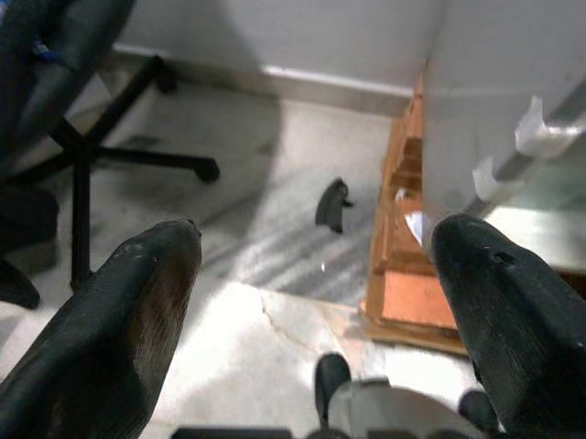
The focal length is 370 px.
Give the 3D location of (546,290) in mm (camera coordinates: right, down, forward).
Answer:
(44, 12, 64)

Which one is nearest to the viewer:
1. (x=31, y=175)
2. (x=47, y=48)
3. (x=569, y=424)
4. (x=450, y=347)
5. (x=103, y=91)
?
(x=569, y=424)

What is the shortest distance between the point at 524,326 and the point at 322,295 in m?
0.717

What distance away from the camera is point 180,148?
0.917m

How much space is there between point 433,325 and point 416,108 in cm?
40.1

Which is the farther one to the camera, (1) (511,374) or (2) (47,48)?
(2) (47,48)

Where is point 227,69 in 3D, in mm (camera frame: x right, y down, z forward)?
(-165, -367, 912)

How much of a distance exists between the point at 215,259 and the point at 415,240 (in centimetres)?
43.1

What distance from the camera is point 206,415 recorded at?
68.3 cm

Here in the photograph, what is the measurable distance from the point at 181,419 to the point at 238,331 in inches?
7.20

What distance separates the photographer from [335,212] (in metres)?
0.834

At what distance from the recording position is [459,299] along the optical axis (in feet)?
0.291

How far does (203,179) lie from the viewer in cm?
87.4

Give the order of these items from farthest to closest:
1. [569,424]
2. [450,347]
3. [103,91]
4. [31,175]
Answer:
[103,91] > [31,175] > [450,347] > [569,424]

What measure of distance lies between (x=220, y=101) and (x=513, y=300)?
976 mm

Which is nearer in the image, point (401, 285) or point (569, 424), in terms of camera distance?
point (569, 424)

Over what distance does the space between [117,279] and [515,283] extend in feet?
0.234

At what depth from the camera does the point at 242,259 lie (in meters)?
0.813

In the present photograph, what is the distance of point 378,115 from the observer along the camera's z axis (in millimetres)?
923

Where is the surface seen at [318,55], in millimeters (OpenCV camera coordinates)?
(51, -365, 826)

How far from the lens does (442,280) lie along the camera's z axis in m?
0.099

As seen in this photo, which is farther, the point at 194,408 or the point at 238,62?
the point at 238,62

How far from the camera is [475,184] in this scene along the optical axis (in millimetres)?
367
